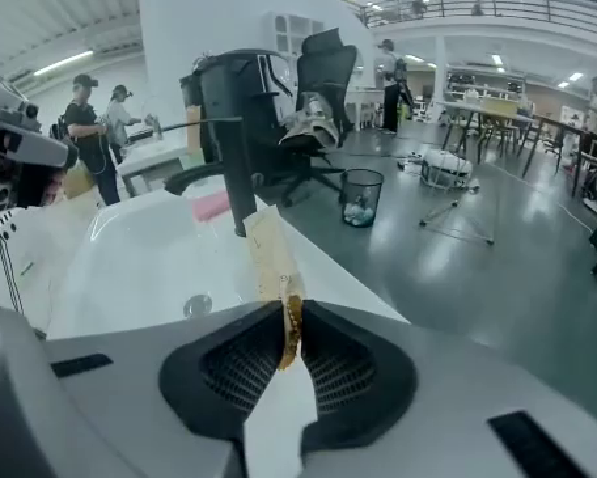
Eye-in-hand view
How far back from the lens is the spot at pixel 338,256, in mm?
938
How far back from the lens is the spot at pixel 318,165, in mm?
1429
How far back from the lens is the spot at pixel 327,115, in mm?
1131
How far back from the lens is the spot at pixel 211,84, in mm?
1113
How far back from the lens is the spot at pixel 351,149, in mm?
2237
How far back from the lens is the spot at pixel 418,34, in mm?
2843
